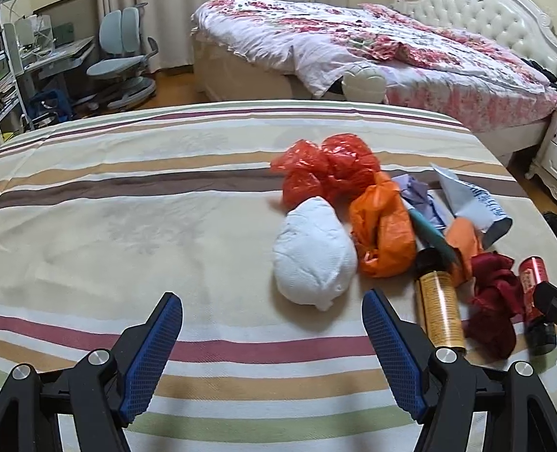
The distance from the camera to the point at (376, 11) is 72.2 in.
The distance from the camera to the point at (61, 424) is 3.7 in.
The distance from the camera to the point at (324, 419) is 4.5 in.
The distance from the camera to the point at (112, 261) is 6.9 in.
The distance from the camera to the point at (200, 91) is 80.5 in.
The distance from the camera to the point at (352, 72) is 19.9 in.
